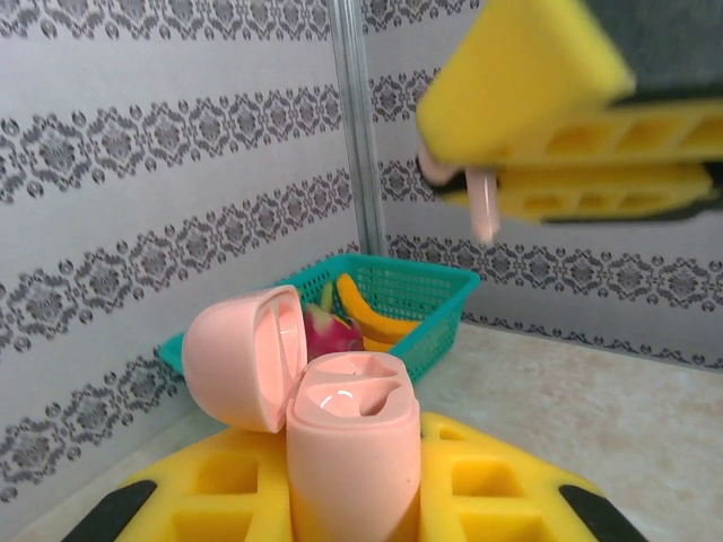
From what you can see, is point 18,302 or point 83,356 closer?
point 18,302

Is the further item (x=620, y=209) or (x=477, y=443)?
(x=620, y=209)

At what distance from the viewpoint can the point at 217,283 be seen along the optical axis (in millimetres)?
588

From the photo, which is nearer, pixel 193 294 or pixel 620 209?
pixel 620 209

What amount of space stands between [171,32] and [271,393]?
55.4cm

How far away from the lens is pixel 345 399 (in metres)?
0.075

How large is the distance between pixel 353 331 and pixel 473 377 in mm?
167

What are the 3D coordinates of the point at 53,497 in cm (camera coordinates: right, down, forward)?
(-31.0, 23.0, 45.3)

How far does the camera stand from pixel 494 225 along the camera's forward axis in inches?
3.88

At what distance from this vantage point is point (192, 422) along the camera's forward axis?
55.3 centimetres

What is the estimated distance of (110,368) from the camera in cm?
48.7

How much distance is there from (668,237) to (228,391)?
64.7 centimetres

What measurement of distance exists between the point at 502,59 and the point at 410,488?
75 millimetres

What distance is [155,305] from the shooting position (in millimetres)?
522

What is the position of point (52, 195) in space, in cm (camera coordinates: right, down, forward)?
(-29.1, -7.6, 42.5)

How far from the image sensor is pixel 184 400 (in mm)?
566

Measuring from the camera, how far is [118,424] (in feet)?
1.641

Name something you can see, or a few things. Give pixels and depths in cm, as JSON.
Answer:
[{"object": "pale pink earbud", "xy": [484, 203], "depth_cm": 9.9}, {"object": "dragon fruit", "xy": [330, 330], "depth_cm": 51.4}, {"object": "pink charging case", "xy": [350, 452], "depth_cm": 5.9}]
